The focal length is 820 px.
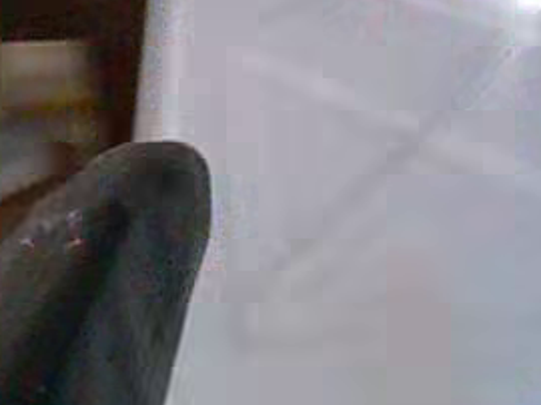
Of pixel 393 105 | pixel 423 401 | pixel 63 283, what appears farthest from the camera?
pixel 393 105

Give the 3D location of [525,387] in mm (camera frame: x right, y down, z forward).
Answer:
(58, 42, 184)

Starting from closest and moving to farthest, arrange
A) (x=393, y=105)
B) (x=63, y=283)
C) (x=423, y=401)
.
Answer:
(x=63, y=283) → (x=423, y=401) → (x=393, y=105)

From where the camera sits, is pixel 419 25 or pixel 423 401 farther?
pixel 419 25

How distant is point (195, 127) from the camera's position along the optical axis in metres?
0.28

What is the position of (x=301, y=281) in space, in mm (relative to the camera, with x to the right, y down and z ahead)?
(9, 21, 218)

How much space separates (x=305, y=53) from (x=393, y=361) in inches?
6.60

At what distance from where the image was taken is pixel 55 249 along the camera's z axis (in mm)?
74

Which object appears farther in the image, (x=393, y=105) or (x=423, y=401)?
(x=393, y=105)

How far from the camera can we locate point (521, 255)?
223 millimetres

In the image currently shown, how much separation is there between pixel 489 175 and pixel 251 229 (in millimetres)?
79

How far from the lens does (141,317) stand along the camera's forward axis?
0.265 feet

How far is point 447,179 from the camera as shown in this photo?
0.834ft

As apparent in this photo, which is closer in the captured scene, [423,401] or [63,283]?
[63,283]

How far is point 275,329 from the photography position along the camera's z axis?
0.20m

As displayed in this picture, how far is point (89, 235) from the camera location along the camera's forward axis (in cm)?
7.5

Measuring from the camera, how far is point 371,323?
0.20 meters

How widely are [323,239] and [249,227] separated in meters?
0.02

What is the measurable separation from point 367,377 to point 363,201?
0.07 meters

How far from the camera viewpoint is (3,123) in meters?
0.99

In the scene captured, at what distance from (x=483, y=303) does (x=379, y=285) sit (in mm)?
28

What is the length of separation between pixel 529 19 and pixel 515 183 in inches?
5.40

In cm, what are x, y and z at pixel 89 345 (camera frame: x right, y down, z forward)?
(-1.4, 1.1, 6.9)
